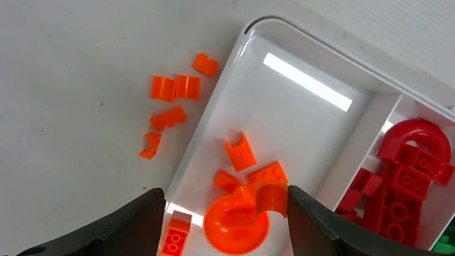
What is the forward (approach-axis) distance from the jaw tips to the white tray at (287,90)?
A) 2.9 cm
B) 8.7 cm
C) 5.1 cm
D) 14.9 cm
B) 8.7 cm
How far must the arm move sideways so the gripper is aligned with the white tray?
A) 4.2 cm left
B) 4.2 cm right
B) 4.2 cm right
